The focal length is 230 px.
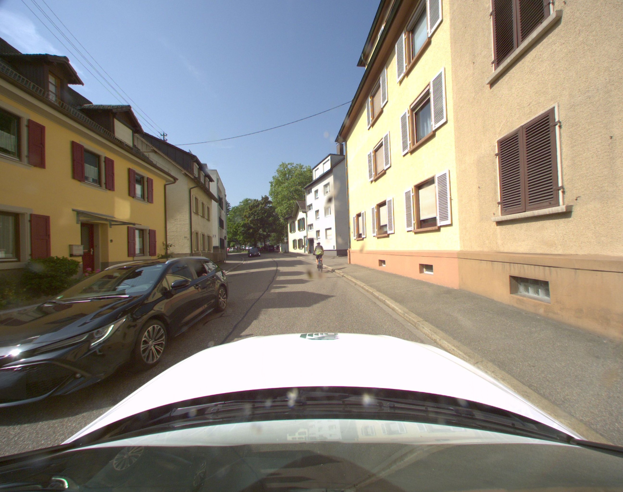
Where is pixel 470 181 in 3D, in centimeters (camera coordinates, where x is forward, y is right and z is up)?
(568, 376, 151)

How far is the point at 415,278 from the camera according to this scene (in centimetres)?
823

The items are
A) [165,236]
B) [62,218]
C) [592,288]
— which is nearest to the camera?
[592,288]

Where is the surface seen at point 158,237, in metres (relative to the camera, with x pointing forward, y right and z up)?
(12.98, -8.74, 0.39)

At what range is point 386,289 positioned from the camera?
7.19 meters

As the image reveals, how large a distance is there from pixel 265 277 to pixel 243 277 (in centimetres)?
166

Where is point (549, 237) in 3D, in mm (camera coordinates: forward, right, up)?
(3754, 3763, 115)

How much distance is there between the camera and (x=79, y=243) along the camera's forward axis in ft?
26.7

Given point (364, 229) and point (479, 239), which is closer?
point (479, 239)

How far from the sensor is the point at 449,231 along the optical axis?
6.63 m

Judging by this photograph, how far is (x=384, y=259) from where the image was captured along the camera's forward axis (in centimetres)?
1077

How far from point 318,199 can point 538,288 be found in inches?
1143

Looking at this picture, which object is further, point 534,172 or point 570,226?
point 534,172

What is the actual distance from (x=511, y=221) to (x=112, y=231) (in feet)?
43.4

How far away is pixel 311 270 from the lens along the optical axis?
1482cm

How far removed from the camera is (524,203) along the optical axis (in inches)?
162

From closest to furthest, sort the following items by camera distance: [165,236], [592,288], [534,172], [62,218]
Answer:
[592,288] < [534,172] < [62,218] < [165,236]

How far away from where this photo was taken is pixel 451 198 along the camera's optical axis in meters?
6.45

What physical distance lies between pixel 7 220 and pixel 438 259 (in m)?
12.2

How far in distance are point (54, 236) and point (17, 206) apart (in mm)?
1237

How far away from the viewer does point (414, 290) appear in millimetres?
6547

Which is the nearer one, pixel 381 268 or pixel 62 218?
pixel 62 218

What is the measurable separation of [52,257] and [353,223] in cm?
1368
